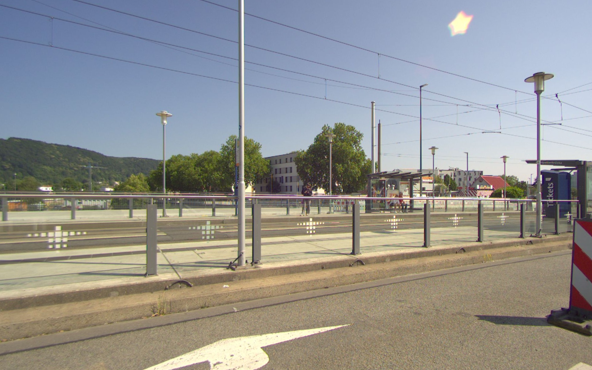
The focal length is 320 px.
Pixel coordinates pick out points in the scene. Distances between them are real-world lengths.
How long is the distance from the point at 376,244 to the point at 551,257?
170 inches

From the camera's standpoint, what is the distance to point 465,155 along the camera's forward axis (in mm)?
53987

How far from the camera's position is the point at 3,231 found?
9315 millimetres

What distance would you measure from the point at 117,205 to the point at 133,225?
14.4 meters

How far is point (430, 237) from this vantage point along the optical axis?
788 centimetres

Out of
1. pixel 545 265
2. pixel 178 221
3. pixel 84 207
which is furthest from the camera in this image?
pixel 84 207

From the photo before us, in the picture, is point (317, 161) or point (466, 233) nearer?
point (466, 233)

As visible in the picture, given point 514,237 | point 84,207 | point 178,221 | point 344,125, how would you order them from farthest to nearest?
point 344,125
point 84,207
point 178,221
point 514,237

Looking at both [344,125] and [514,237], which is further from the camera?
[344,125]

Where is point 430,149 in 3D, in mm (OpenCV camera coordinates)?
(9664, -2440, 23136)

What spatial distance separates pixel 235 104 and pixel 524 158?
12.0m

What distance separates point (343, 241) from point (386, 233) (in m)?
1.77

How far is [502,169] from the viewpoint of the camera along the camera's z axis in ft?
90.0

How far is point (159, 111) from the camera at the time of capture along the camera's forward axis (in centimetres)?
1426

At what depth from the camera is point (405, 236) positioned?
7932mm

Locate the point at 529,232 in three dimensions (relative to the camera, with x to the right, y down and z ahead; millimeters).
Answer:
(6756, 1333, 9241)

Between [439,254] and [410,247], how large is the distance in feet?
2.09

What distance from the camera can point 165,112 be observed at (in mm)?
14543

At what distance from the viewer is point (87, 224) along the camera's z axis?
10.7 meters

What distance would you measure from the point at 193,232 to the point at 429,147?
19124 millimetres

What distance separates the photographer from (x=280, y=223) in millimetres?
12633

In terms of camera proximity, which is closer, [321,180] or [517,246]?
[517,246]

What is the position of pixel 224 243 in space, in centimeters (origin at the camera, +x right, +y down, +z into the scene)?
(-146, 115, 656)
